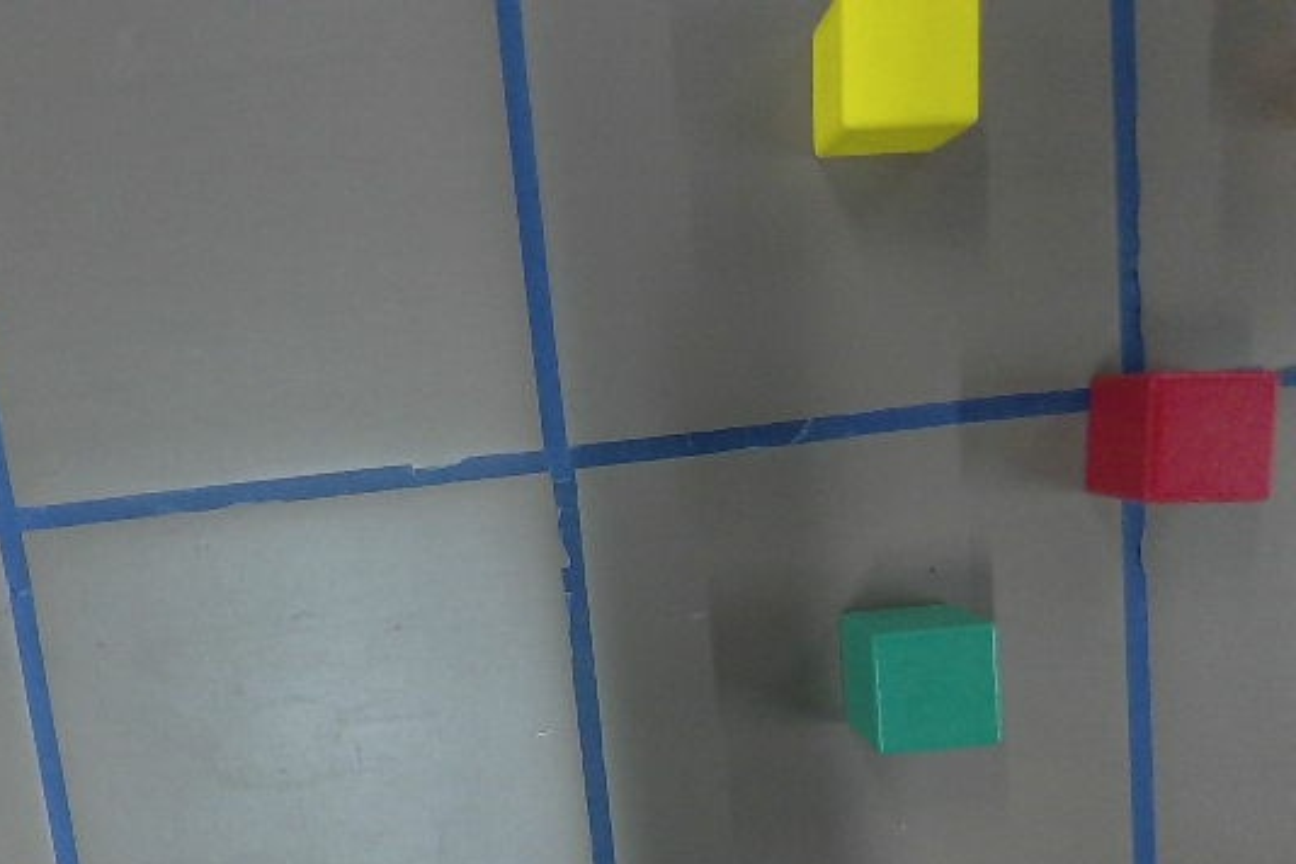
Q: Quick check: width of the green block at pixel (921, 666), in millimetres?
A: 59 mm
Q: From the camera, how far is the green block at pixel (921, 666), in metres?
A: 0.440 m
